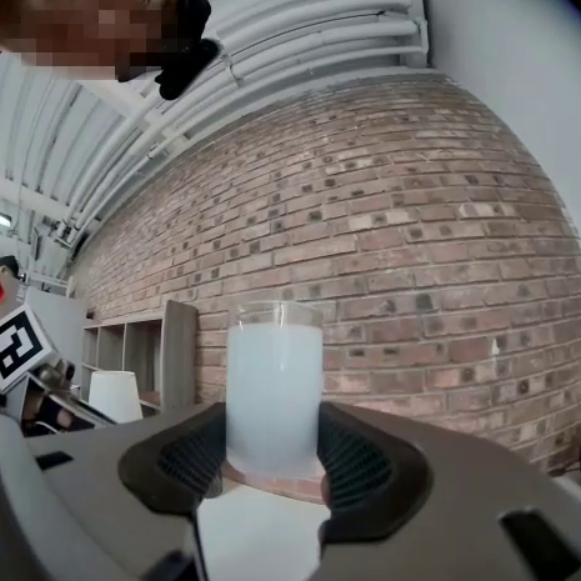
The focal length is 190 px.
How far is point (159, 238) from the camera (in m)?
0.911
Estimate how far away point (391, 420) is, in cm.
6.0
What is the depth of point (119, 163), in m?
1.021
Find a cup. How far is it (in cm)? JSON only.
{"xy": [274, 385], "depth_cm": 8.3}
